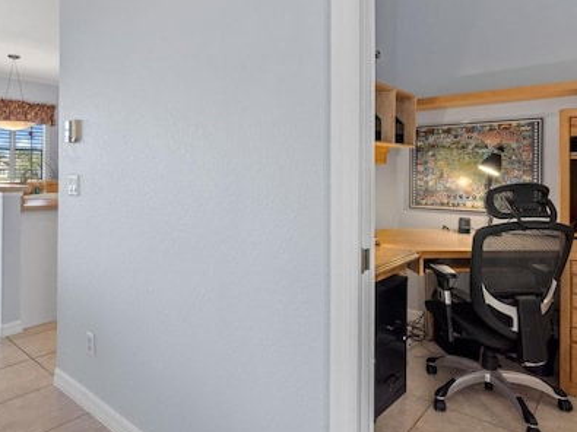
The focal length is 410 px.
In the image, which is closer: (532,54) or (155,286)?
(155,286)

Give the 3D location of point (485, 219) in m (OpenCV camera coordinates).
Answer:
(1.39, 0.01, 3.12)

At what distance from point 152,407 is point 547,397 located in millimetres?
2041

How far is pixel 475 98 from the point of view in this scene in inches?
117

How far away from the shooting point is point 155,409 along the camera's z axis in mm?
1652

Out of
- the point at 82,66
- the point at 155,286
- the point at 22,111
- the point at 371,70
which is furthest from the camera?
the point at 22,111

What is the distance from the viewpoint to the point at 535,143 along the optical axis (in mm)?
2898

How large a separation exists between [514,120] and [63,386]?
128 inches

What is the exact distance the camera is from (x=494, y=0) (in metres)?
3.04

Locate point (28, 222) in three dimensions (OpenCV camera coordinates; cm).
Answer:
(-188, 5, 282)

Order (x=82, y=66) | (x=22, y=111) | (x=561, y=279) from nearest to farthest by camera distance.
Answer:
(x=82, y=66) < (x=561, y=279) < (x=22, y=111)

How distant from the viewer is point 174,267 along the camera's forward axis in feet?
4.99

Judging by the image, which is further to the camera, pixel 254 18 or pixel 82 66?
pixel 82 66

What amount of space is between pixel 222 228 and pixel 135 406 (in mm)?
960

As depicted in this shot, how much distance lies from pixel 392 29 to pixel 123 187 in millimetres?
2686

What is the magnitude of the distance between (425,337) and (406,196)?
1.08 m

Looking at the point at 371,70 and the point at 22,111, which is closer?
the point at 371,70

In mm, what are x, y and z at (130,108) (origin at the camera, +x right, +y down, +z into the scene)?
(-667, -453, 1660)

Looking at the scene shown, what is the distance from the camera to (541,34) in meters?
2.90

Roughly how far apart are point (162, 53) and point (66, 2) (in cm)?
96

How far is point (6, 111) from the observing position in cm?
671

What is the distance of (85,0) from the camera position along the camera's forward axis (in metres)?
1.86

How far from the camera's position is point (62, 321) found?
2.12m
